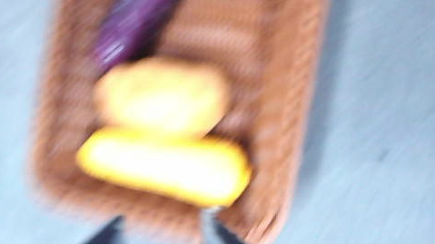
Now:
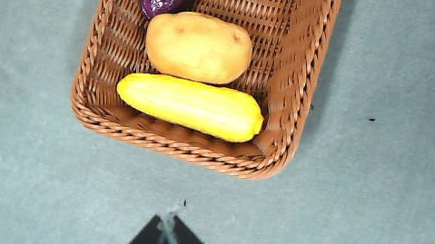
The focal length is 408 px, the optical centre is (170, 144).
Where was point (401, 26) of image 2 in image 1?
[408, 37]
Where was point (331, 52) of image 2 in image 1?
[324, 79]
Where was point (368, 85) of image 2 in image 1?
[374, 114]
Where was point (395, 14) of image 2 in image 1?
[398, 24]
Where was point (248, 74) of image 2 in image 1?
[229, 117]
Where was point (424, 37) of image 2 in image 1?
out of view
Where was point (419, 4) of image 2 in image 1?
[427, 7]
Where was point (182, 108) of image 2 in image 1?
[151, 174]
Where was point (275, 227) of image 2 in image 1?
out of view
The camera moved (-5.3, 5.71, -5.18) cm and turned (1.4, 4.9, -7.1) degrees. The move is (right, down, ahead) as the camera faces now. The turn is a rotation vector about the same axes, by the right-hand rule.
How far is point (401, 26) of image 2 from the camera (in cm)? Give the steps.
Same point in image 1: (408, 37)
Lens distortion: small
Without the rotation = (408, 37) rotated by (-1.4, -4.9, 7.1) degrees = (372, 79)
Disparity in y = 79 - 26 = 53 px
Pixels from centre = 79 - 144 = -65 px
Depth = (focal length × move down - pixels from centre × move ahead) / disparity = (408 × 5.71 - (-65) × (-5.18)) / 53 = (2329.68 - 336.7) / 53 = 1992.98 / 53 = 37.6 cm
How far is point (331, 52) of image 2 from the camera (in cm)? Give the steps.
Same point in image 1: (324, 79)
Lens distortion: small
Without the rotation = (324, 79) rotated by (-1.4, -4.9, 7.1) degrees = (291, 108)
Disparity in y = 108 - 52 = 56 px
Pixels from centre = 108 - 144 = -36 px
Depth = (focal length × move down - pixels from centre × move ahead) / disparity = (408 × 5.71 - (-36) × (-5.18)) / 56 = (2329.68 - 186.48) / 56 = 2143.2 / 56 = 38.3 cm
